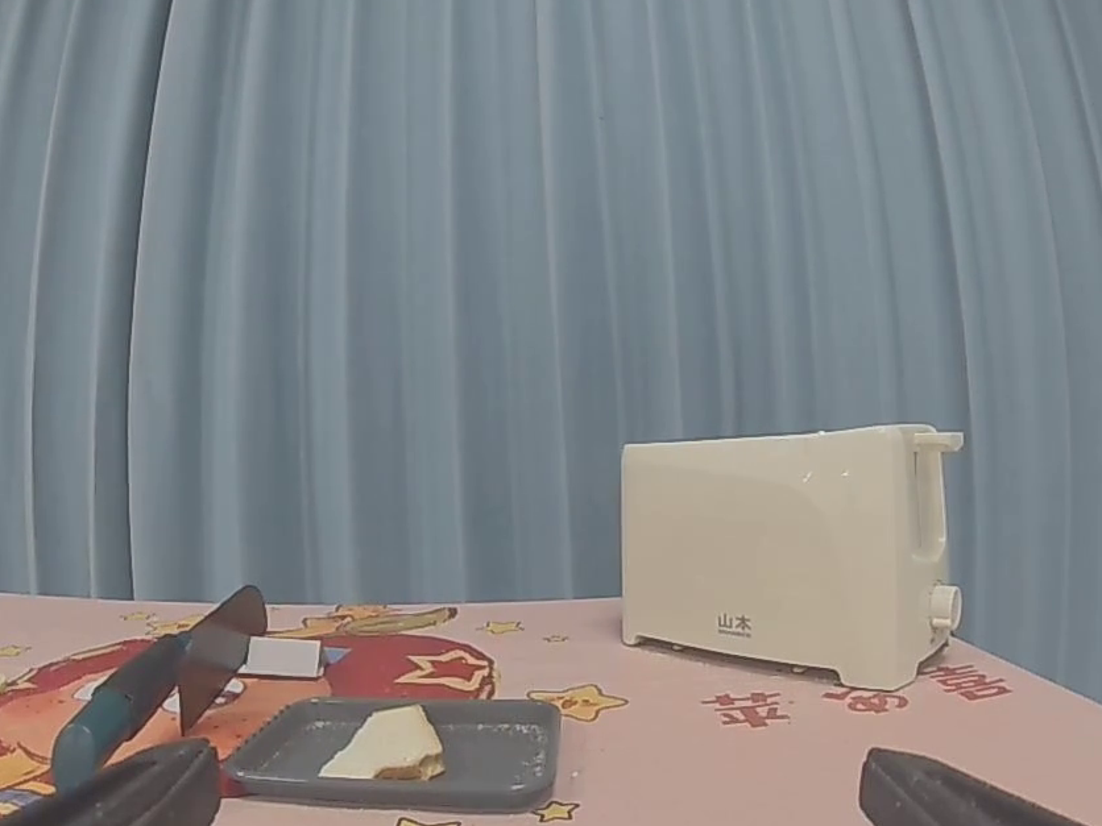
<question>Provide the 3D position vector of the cream toaster in the camera's frame, axes x right, y down, z forward, in centimetres.</question>
<answer>(15.5, 8.1, 41.7)</answer>
